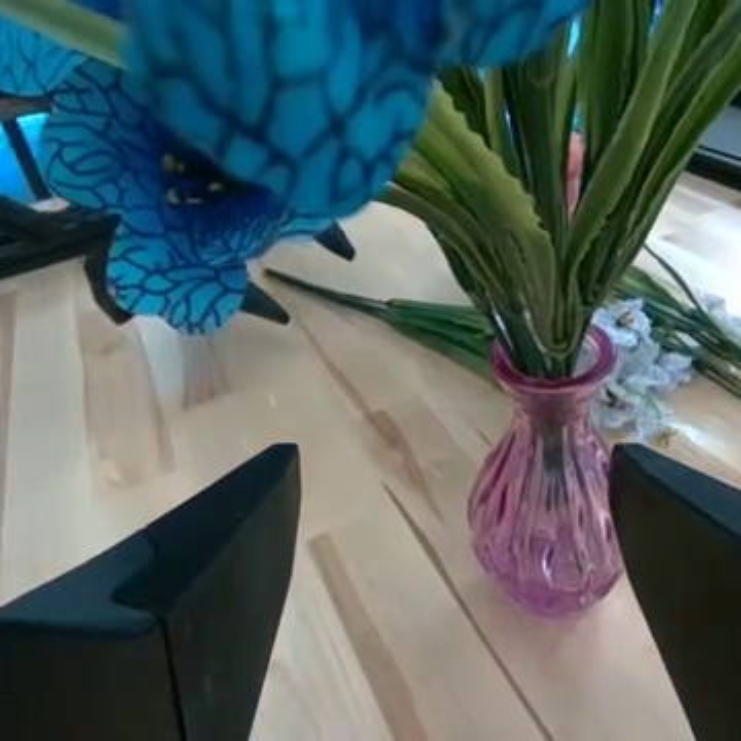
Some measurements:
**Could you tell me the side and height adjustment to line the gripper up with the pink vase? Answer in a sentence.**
Translate 1.3 inches to the right and 2.3 inches down.

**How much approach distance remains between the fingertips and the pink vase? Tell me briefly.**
3.5 inches forward.

